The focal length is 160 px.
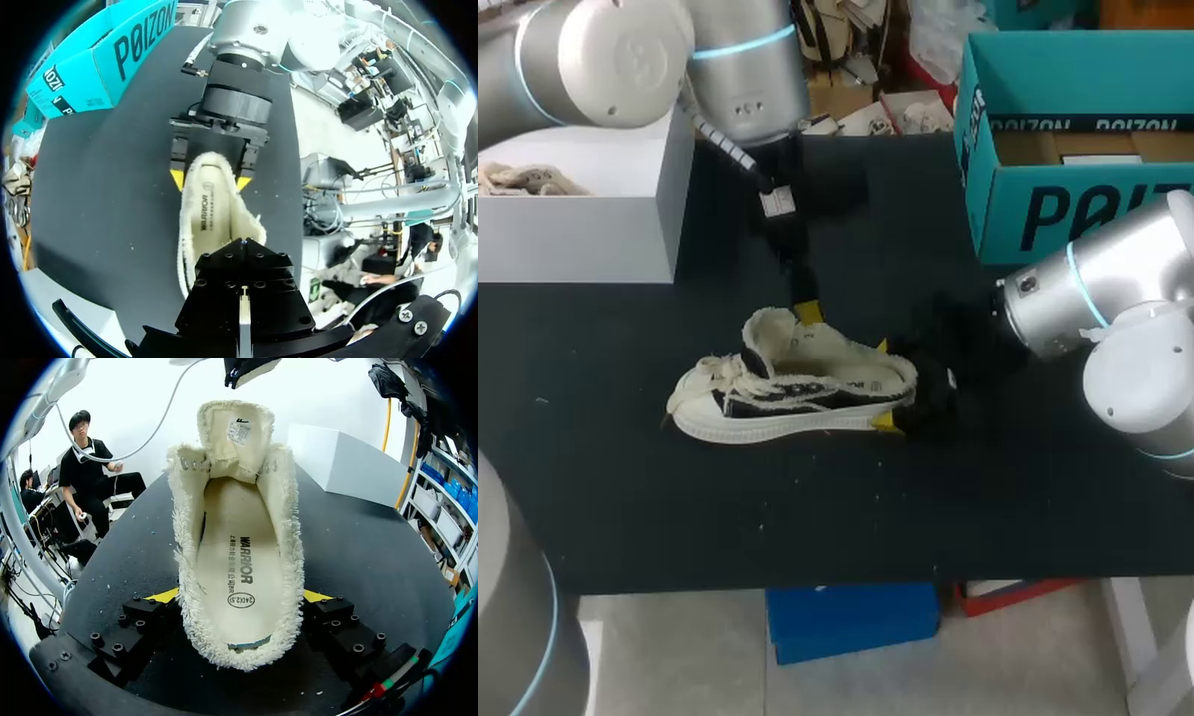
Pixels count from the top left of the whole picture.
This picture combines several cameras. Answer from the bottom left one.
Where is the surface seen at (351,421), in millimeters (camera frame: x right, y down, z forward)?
(1125, -1145, 967)

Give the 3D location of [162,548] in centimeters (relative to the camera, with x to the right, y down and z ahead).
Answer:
(-8.4, 1.4, 15.6)

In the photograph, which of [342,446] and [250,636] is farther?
[342,446]

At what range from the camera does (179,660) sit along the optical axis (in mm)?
77

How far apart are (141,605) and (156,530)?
0.436 feet

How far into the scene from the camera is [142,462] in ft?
4.511

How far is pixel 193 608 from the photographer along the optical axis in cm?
7.1

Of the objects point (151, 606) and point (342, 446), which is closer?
point (151, 606)

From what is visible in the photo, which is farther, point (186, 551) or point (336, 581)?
point (336, 581)

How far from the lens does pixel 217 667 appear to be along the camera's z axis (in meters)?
0.077

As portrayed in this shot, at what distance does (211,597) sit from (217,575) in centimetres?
1.8

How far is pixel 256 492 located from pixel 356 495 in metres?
0.307

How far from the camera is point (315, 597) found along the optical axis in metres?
0.081

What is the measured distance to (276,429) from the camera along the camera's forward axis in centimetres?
117.6

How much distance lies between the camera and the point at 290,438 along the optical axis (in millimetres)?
508

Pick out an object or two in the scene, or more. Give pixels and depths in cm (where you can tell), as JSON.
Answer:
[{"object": "printed insole", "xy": [236, 559], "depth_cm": 12.2}, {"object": "tongue", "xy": [228, 429]}]

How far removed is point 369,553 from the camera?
6.34 inches

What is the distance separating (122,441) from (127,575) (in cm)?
191.8
